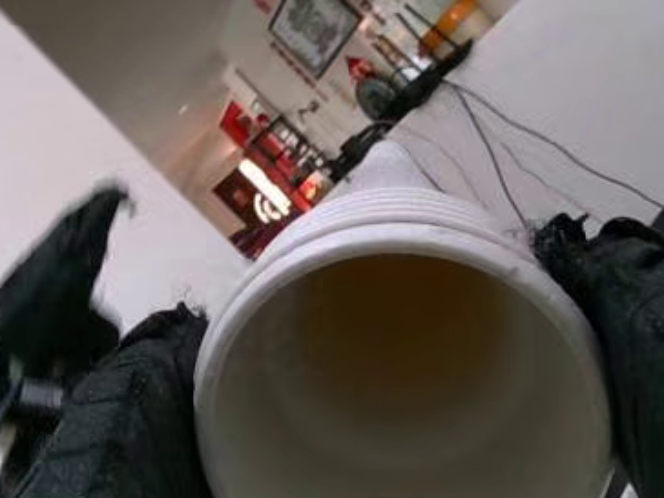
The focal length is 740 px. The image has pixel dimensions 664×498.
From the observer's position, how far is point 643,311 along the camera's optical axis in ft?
0.248

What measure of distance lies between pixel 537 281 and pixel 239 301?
0.032m

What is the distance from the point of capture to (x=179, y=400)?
0.083m

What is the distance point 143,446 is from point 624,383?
0.161 ft

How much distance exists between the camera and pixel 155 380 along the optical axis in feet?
0.259

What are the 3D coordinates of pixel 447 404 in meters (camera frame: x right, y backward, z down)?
(0.018, -0.114, 0.024)

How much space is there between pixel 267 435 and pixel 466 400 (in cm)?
3.1

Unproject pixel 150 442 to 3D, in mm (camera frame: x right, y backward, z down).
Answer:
(-18, -74, 19)

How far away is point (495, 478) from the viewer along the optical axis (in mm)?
102

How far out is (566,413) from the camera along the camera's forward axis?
3.62 inches

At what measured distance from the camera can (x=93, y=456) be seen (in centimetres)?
6.8

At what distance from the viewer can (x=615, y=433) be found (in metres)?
0.084

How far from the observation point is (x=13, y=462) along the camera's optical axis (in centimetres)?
20.9

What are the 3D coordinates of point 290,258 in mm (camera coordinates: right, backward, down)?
(-4, -81, 1)

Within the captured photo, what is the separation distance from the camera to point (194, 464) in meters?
0.085

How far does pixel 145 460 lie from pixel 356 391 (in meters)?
0.051

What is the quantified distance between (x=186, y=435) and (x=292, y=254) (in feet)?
0.078
